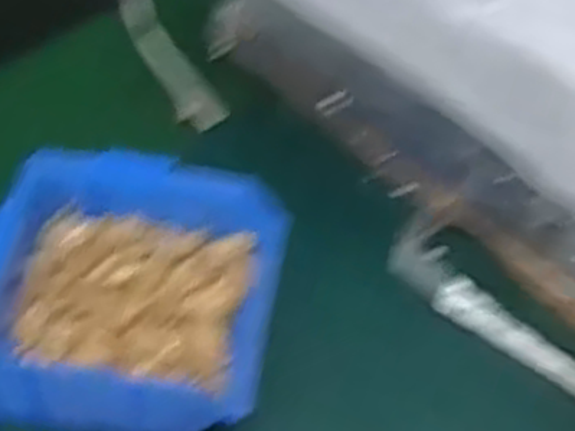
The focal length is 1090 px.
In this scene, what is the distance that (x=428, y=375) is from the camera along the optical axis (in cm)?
56.0

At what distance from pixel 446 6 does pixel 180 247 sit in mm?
182

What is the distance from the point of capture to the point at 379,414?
543mm

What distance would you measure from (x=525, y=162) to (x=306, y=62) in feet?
0.61

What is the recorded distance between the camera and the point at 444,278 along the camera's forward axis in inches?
23.25

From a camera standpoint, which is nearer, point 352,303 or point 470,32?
point 470,32

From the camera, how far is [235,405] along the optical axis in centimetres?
49.6

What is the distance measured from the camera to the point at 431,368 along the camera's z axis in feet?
1.84

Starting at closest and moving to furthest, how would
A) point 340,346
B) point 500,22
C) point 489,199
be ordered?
point 500,22 < point 340,346 < point 489,199

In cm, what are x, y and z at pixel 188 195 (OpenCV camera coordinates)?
(-5.2, -1.1, 57.0)

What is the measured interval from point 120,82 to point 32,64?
0.207 ft

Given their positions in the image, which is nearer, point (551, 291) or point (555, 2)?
point (555, 2)

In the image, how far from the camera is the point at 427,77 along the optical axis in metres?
0.52

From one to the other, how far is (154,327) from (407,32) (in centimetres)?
19.1

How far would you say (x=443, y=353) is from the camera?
0.57m

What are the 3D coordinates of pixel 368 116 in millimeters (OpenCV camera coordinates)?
(46, -57, 618)

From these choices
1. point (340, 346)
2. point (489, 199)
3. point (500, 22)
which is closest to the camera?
point (500, 22)

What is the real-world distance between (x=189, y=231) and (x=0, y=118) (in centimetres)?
17.6

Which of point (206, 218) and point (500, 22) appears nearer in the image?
point (500, 22)

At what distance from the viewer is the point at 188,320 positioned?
21.22 inches

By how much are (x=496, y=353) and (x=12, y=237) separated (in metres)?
0.25

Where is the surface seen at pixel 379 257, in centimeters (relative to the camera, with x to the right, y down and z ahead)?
(5.1, 2.3, 60.6)

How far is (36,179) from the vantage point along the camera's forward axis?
55.1 cm
